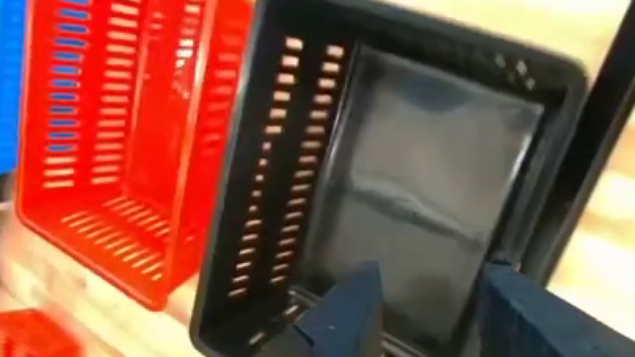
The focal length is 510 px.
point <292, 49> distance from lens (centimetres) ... 20.1
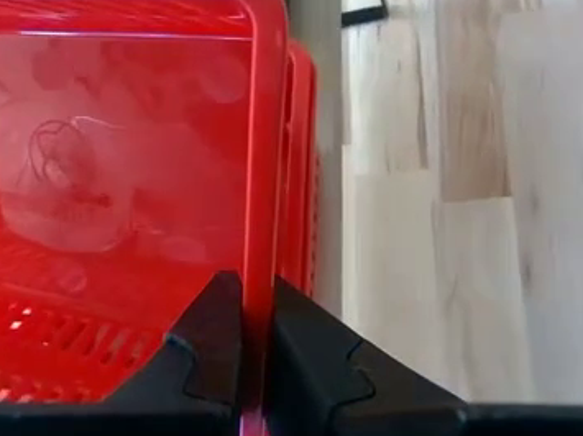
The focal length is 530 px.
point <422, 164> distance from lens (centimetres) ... 35.1
